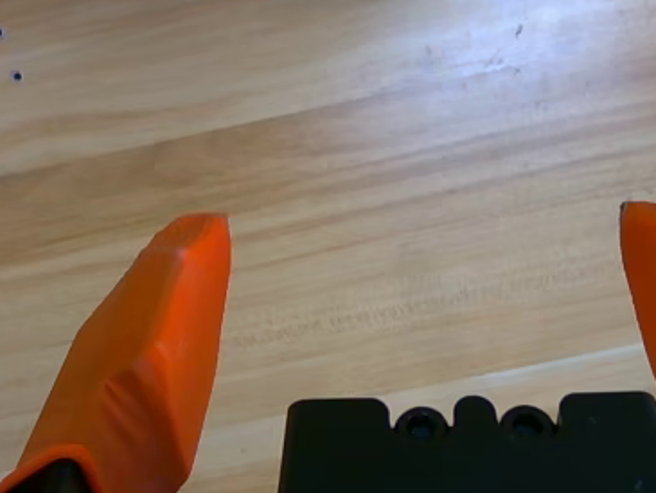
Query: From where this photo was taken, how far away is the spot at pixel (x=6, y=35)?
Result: The camera is 9.7 inches from the spot at pixel (x=6, y=35).
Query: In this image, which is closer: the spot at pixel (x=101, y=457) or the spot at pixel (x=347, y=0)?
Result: The spot at pixel (x=101, y=457) is closest.
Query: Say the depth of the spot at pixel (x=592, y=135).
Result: Roughly 10.4 inches from the viewpoint.
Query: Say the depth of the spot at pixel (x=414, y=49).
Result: Somewhere near 9.8 inches.
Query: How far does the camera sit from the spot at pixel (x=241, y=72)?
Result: 10.0 inches.
